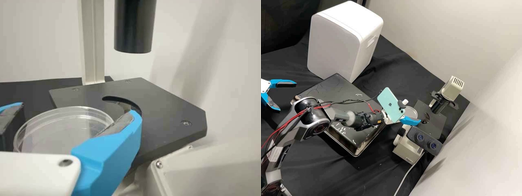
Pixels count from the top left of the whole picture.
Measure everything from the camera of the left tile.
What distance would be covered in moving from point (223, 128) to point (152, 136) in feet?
0.63

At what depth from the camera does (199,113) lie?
25.7 centimetres

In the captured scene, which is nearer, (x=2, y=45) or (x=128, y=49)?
(x=128, y=49)

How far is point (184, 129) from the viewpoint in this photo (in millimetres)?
217

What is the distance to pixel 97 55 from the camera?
36.8 centimetres

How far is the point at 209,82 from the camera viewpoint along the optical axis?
33.9cm

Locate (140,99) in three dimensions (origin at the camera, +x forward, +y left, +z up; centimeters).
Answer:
(29.0, -1.5, -0.4)

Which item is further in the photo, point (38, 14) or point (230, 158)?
point (38, 14)

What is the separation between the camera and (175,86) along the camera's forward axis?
0.44m

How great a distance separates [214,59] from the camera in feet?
1.05

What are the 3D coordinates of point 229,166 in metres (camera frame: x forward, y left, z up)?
(0.116, -0.064, -0.045)

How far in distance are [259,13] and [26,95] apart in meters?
0.78

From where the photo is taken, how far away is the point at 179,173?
0.516 feet

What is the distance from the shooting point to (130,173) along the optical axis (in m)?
0.25

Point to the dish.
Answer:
(57, 130)

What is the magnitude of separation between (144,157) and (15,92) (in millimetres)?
764

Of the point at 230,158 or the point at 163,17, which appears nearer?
the point at 230,158

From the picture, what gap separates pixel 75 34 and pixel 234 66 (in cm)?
79.1
